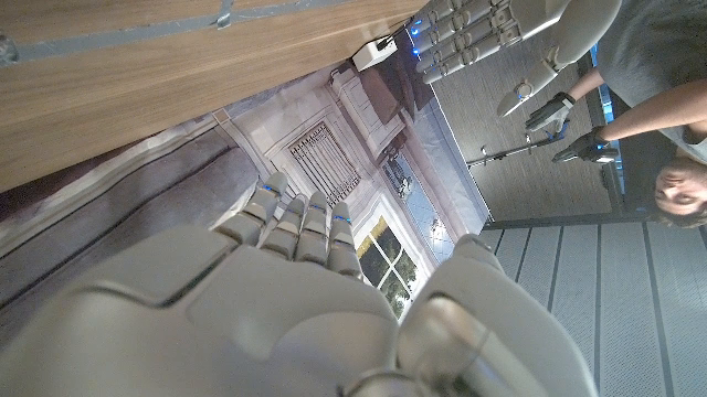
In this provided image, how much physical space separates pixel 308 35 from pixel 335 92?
0.284 metres

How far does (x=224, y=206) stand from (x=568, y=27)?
1.839 ft

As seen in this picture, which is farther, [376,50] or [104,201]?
[376,50]

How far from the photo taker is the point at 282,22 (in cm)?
34.7

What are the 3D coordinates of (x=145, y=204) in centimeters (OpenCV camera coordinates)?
(-36.4, -0.3, 42.5)

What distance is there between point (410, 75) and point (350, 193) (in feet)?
1.681

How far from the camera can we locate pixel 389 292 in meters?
0.752

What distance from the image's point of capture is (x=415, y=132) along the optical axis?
35.43 inches

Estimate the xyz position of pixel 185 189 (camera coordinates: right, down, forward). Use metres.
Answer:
(-0.322, -0.031, 0.464)

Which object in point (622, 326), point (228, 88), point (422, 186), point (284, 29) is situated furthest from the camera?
point (622, 326)

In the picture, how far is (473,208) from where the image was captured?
1040 mm

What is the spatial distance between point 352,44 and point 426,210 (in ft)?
1.779

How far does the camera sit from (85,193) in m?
0.392

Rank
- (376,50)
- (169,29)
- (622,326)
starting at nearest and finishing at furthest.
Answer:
(169,29), (376,50), (622,326)

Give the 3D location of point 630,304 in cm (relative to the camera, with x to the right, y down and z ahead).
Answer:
(123.2, 40.8, 110.4)

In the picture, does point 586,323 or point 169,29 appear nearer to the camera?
point 169,29

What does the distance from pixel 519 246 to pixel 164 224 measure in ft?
6.109

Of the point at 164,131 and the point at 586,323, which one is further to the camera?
the point at 586,323

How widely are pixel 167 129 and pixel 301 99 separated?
0.309m

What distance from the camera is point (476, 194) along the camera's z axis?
3.504 feet

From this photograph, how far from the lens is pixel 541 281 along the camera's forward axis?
1.388 metres

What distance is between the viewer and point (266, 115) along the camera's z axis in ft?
1.946

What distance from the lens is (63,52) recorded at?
20.0 cm
